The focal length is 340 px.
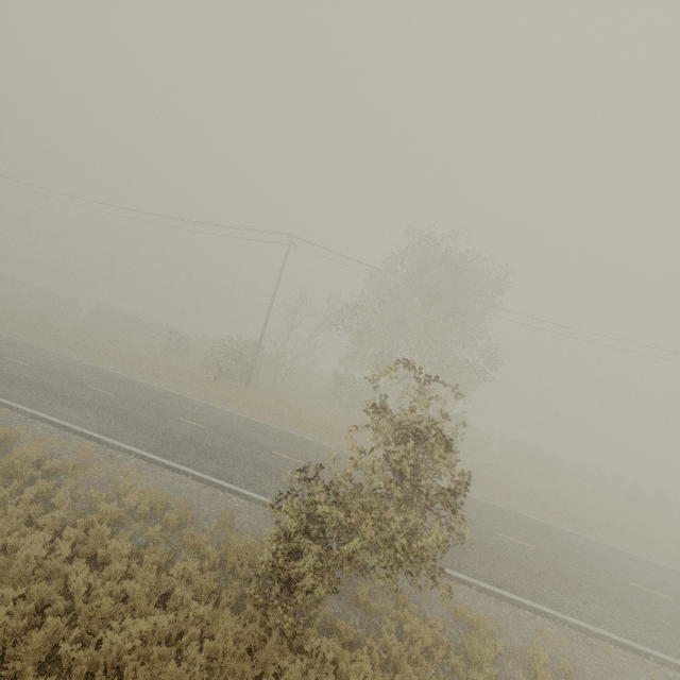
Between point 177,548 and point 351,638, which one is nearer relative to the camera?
point 351,638

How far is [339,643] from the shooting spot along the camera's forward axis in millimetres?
7340

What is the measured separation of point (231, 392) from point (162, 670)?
17733 millimetres

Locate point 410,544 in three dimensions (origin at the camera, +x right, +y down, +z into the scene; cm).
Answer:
(145, 421, 700)

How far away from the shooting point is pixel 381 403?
8.73 meters

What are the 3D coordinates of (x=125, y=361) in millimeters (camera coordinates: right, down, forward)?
(-14640, 1489, 23250)

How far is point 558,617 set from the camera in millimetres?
10117

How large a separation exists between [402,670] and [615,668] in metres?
6.54

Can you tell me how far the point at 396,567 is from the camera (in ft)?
23.5

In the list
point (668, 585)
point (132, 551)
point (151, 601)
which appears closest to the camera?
point (151, 601)

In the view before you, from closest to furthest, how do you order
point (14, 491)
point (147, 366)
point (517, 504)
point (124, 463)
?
point (14, 491), point (124, 463), point (517, 504), point (147, 366)

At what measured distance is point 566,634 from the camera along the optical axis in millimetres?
9664

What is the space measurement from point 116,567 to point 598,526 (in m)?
23.1

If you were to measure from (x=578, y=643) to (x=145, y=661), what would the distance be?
11026 mm

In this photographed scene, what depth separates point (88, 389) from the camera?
1645 centimetres

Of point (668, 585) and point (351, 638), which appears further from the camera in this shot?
point (668, 585)

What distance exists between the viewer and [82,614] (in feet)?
21.2

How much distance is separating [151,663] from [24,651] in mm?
1974

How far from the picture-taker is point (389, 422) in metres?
8.23

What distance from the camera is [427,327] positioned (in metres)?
22.0

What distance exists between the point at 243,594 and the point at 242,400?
14829 millimetres

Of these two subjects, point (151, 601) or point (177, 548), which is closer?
point (151, 601)
